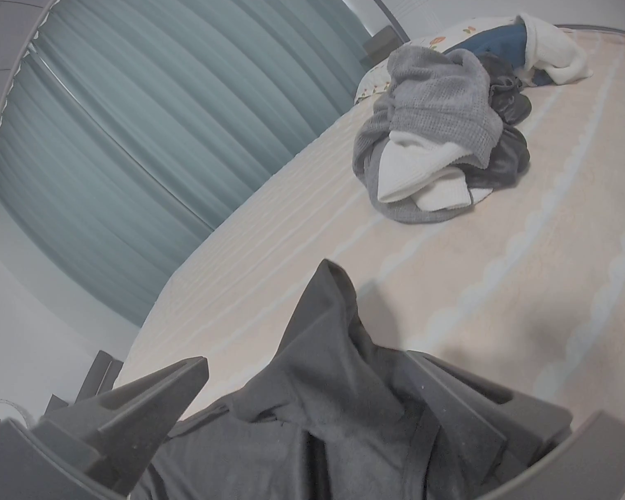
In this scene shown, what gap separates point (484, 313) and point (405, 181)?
0.128 meters

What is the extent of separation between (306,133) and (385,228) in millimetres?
1266

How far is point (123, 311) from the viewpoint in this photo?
1.755 m

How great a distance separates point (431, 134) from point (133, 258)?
83.92 inches

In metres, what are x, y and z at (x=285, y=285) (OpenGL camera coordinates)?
(-0.038, -0.050, -0.296)

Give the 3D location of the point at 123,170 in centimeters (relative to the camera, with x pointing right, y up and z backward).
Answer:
(-133.9, 57.4, -112.6)

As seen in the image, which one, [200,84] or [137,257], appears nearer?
[200,84]

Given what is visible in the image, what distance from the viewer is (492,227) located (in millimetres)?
150

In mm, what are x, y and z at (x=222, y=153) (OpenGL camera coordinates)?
(-576, 630, -1240)

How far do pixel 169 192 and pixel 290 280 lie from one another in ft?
4.809

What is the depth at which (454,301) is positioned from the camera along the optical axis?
138 mm

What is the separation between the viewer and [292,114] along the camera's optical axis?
47.07 inches

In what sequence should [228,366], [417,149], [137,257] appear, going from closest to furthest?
1. [417,149]
2. [228,366]
3. [137,257]

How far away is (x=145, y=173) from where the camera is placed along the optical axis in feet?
3.878

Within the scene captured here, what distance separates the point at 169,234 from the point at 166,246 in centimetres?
13.0

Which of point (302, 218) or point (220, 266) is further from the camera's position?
point (220, 266)

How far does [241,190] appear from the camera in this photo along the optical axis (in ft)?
4.573

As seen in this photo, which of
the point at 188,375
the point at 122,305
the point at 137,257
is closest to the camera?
the point at 188,375

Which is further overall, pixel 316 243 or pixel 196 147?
pixel 196 147

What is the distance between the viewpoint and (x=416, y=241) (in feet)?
0.649

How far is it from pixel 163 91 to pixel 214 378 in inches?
61.86

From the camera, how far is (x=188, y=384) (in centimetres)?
6.9

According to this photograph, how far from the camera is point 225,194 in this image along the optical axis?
1386 millimetres
